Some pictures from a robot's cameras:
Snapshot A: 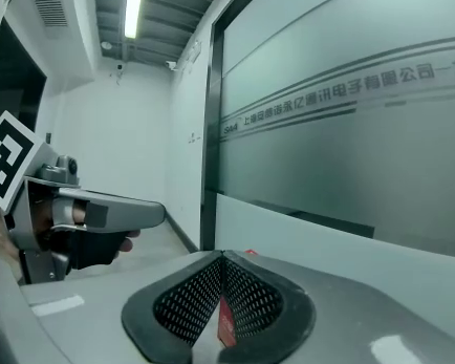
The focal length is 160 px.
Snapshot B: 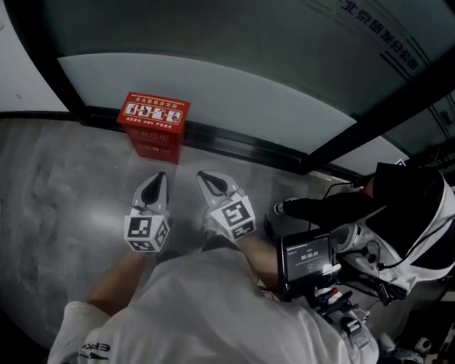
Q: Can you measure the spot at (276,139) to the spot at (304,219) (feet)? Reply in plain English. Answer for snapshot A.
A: The distance of the spot at (276,139) from the spot at (304,219) is about 1.4 feet.
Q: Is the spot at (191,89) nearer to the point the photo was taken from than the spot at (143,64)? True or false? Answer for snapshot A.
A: true
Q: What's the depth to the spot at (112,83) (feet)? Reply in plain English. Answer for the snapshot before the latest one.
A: The distance from the camera to the spot at (112,83) is 7.8 feet.
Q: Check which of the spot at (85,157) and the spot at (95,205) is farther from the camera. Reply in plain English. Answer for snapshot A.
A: Of the spot at (85,157) and the spot at (95,205), the camera is farther from the spot at (85,157).
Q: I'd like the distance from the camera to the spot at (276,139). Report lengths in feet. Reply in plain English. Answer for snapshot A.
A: The z-distance from the camera to the spot at (276,139) is 2.6 feet.
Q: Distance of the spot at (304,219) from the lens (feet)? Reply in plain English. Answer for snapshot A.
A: The depth of the spot at (304,219) is 2.1 feet.
